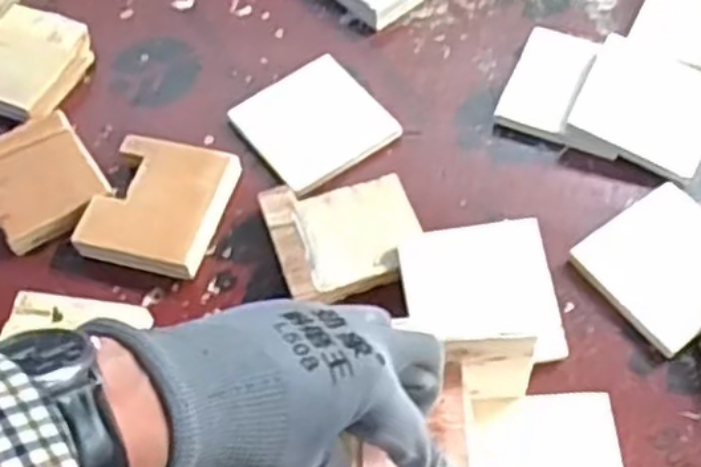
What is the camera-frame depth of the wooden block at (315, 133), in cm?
63.5
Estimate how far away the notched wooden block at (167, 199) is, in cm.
59.5
